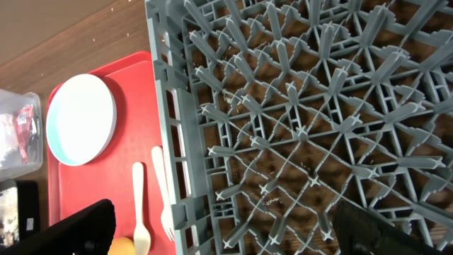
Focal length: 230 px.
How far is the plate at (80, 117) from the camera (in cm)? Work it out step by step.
True size ≈ 18.1 cm
Edges: (81, 74), (81, 164)
Size in pixels = 164 - 74 = 90 px
Distance = focal length × true size / size in pixels = 230 × 18.1 / 90 = 46.3 cm
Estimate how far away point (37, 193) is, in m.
0.489
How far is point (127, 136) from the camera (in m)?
0.428
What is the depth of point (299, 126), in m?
0.316
